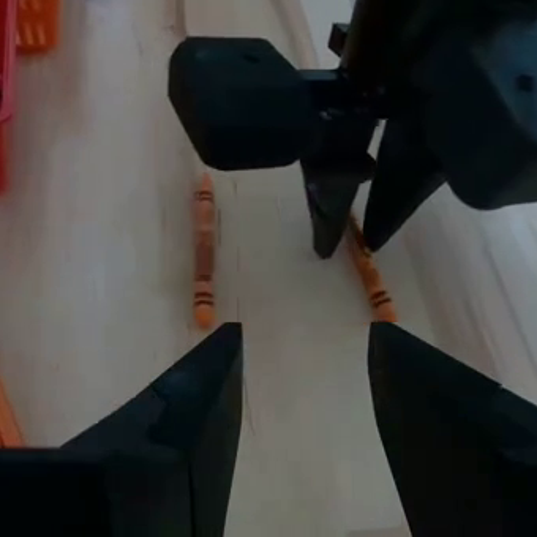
Moving forward 300mm along where it's aimed, does the hand stay short of the orange crayon at (360, 247)? Answer yes or no.
No.
Is the orange crayon at (360, 247) right of the gripper or left of it?
With respect to the fingers, the orange crayon at (360, 247) is located on the right.
